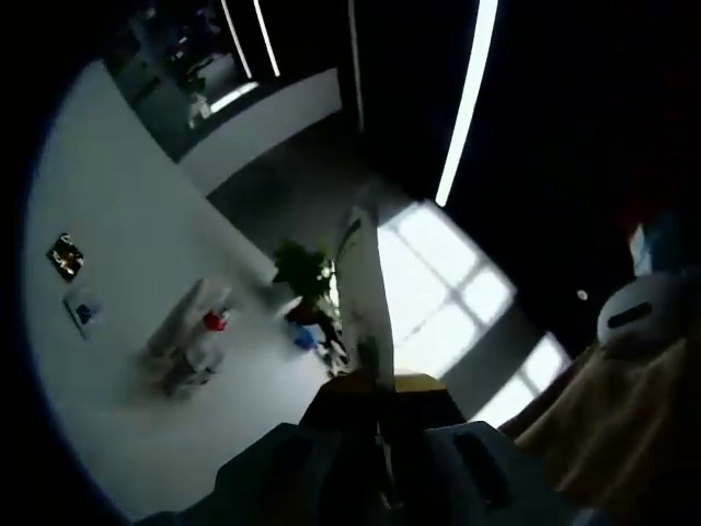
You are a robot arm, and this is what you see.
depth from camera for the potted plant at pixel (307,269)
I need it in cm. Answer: 104.8
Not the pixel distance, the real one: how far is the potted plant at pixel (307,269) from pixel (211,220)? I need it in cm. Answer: 52.2
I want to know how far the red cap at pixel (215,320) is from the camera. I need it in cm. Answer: 25.5
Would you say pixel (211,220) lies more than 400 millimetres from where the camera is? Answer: Yes
